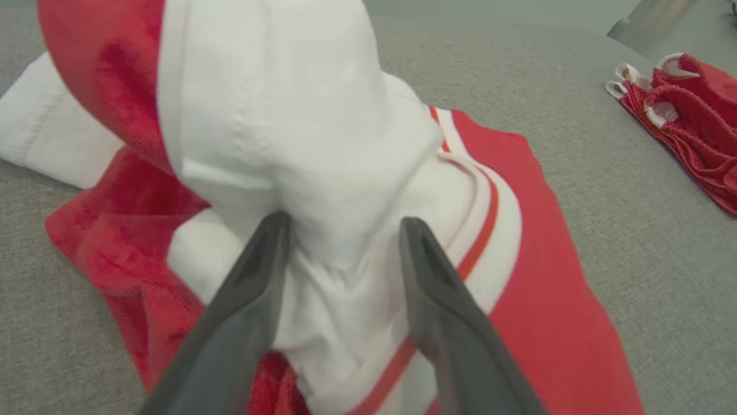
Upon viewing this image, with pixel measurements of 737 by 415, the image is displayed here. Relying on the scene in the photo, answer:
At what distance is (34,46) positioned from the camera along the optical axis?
0.645 feet

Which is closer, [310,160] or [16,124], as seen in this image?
[310,160]

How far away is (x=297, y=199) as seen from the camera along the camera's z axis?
88 mm

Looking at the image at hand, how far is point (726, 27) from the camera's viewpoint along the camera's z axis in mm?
2638

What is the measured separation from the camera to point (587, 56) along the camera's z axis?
0.438 m

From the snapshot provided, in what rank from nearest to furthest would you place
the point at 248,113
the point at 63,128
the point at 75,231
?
the point at 248,113 → the point at 75,231 → the point at 63,128

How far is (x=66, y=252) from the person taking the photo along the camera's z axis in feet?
0.423

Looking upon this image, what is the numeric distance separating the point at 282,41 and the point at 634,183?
0.283 m

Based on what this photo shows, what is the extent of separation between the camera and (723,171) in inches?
12.49

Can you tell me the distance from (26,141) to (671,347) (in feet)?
0.973

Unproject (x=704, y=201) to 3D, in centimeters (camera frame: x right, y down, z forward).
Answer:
(24.3, -0.4, 31.9)

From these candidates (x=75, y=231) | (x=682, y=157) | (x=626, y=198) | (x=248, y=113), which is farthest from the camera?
(x=682, y=157)

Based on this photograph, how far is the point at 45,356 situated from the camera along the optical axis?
0.115 metres

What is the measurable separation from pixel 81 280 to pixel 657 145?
1.305ft

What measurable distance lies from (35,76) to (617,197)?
31.5cm

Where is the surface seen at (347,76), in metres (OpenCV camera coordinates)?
(-0.005, -0.032, 0.101)

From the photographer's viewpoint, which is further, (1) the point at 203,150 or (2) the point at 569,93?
(2) the point at 569,93

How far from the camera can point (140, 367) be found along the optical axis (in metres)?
0.120

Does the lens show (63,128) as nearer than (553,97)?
Yes

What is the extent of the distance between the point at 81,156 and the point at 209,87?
0.336 ft

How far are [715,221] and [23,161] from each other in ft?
1.327

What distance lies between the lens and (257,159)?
3.35 inches

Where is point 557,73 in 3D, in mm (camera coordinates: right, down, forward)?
(165, -118, 380)
